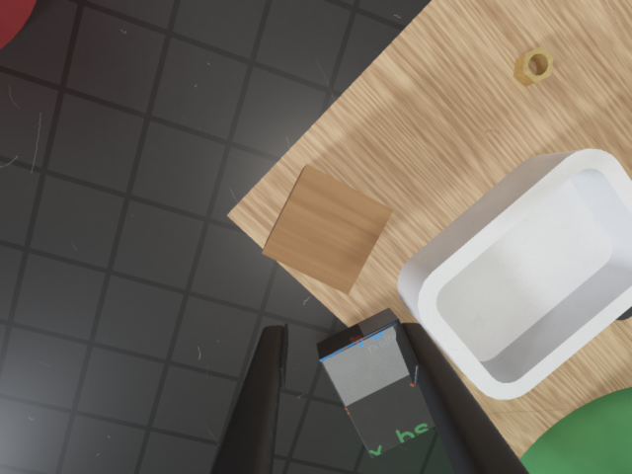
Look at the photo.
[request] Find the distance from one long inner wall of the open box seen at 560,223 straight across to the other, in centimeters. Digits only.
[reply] 6
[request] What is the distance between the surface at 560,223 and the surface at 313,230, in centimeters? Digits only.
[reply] 12
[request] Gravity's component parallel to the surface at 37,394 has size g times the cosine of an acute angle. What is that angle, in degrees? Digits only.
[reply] 90
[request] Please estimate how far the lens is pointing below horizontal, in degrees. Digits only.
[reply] 81
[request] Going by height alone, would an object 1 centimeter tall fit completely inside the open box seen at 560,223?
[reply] Yes.
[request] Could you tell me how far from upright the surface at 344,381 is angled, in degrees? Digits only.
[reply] 90
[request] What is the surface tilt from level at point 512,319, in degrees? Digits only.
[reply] 0
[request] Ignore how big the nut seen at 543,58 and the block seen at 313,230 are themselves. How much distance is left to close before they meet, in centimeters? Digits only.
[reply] 9
